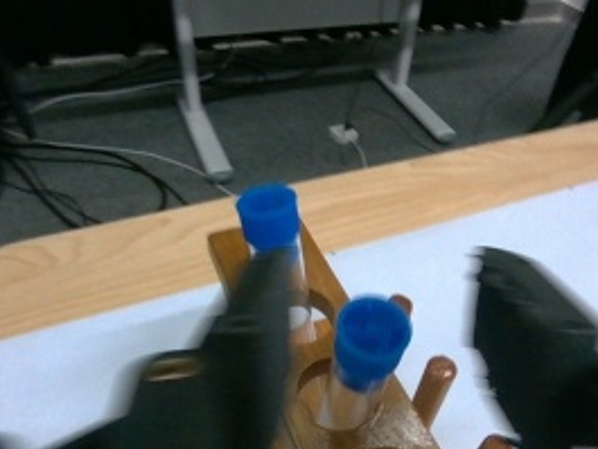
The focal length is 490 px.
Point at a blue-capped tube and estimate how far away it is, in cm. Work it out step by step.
Location: (373, 323)
Opposite edges: (331, 358), (393, 371)
Span in the image = sqrt((393 - 331)^2 + (371 - 358)^2) = 63 px
Real span ≈ 1.2 cm
Distance from the camera = focal length * real span / span in the image = 490 * 1.2 / 63 = 9.3 cm
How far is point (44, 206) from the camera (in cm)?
124.0
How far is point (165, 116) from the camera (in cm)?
157.8
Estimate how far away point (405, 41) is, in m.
1.658
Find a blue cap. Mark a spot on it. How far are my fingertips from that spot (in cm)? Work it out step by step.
Where the fingertips would meet: pixel (380, 304), depth ≈ 11.4 cm
Blue cap: pixel (267, 206), depth ≈ 12.9 cm
Ahead = object depth - fingertip depth = 12.9 - 11.4 = 1.5 cm
Right of the fingertips ≈ -2.8 cm
Down from the fingertips ≈ -2.5 cm
Straight-line distance = sqrt(ahead^2 + right^2 + down^2) = sqrt(1.5^2 + (-2.8)^2 + (-2.5)^2) = 4.0 cm
